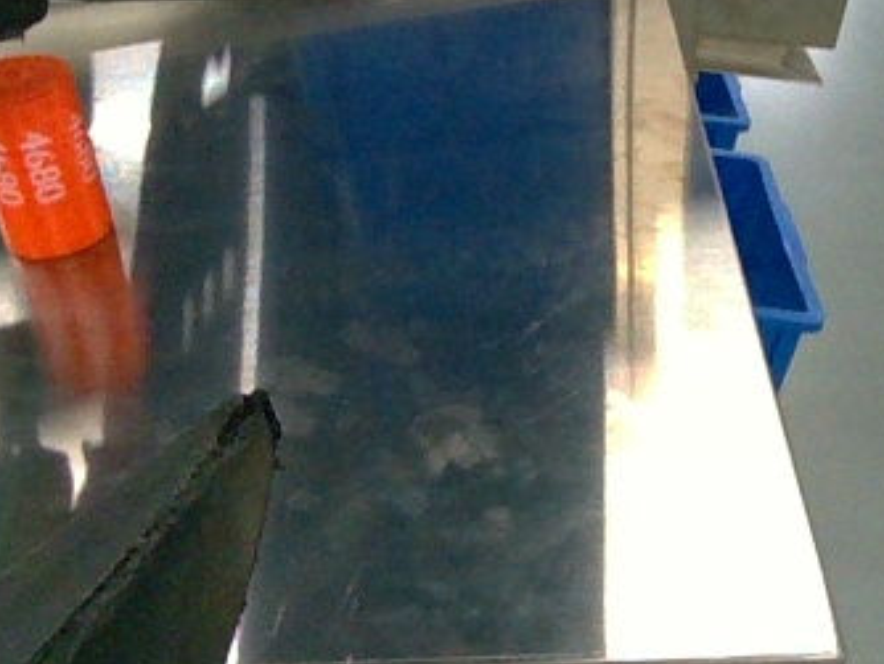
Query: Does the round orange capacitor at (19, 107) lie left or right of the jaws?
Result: Left.
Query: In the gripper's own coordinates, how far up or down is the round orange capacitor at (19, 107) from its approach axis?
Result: 124 mm down.
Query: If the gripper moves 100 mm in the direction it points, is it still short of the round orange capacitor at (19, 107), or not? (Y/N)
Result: Y.
